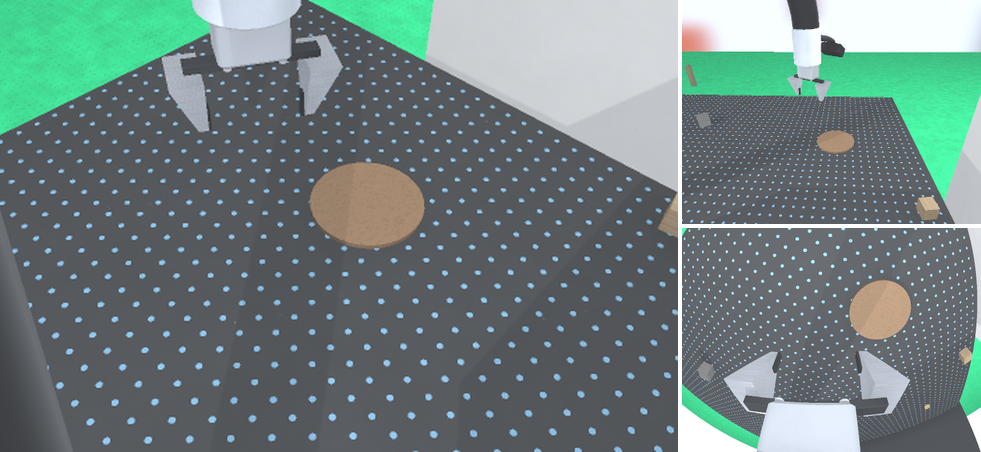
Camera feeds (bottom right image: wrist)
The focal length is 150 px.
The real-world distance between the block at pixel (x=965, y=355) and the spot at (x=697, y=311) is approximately 0.542 m.
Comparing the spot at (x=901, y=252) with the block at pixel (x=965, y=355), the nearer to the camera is the spot at (x=901, y=252).
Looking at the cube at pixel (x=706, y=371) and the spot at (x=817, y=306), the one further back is the cube at pixel (x=706, y=371).
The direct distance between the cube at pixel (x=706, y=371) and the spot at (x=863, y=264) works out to 0.370 m.
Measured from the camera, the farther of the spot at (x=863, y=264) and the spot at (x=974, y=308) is the spot at (x=974, y=308).
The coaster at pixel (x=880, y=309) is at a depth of 0.199 m.
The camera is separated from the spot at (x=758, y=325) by 0.217 m.
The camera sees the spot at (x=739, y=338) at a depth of 0.231 m.
